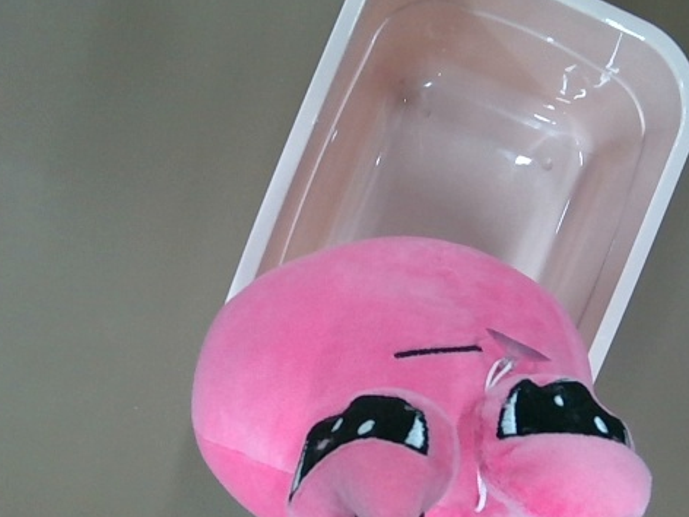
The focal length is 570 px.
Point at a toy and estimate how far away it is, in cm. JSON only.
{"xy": [386, 383], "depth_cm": 19.9}
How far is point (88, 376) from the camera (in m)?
0.473
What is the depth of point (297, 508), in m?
0.160
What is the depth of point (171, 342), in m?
0.474
